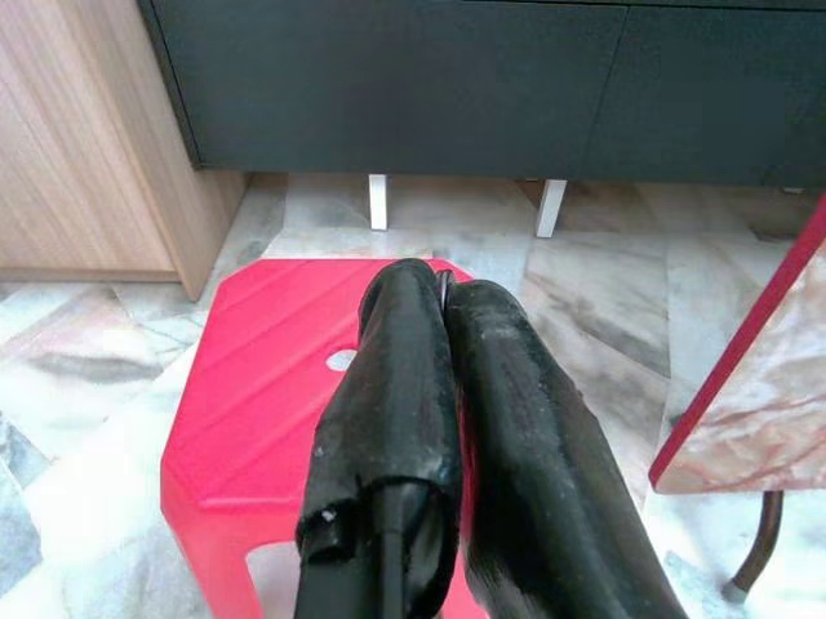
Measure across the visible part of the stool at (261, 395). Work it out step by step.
Physical size ≈ 29.6 cm
Opposite edges: (196, 576), (310, 261)
Size in the image = sqrt((310 - 196)^2 + (576 - 261)^2) = 335 px
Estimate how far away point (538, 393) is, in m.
0.061
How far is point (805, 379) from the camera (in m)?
0.441
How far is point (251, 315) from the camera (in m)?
0.475
